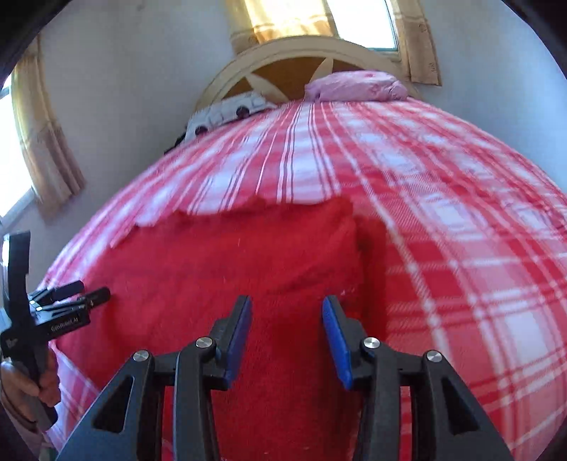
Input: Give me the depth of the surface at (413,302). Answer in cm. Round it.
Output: 14 cm.
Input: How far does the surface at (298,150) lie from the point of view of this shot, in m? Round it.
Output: 0.45 m.
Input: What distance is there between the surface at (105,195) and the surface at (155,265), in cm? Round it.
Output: 165 cm.
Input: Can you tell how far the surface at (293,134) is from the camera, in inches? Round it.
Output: 23 in.
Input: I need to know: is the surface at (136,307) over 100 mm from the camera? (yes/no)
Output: Yes.
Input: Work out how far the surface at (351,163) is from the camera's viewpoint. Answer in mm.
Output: 346 mm.
